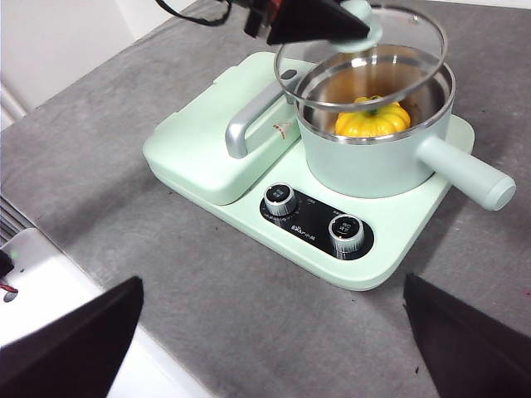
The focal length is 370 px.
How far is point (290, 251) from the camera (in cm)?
38.2
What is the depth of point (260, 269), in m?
0.436
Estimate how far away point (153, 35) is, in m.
0.932
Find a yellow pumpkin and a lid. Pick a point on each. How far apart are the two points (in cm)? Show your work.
Yellow pumpkin: pixel (390, 119), depth ~ 39.3 cm
Lid: pixel (351, 70), depth ~ 42.1 cm
Difference in the image plane ~ 7.1 cm
Depth difference = 42.1 - 39.3 = 2.8 cm
Distance = sqrt(difference in the image plane**2 + depth difference**2) = sqrt(7.1**2 + 2.8**2) = 7.6 cm
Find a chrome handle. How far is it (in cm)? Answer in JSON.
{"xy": [235, 133], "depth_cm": 42.0}
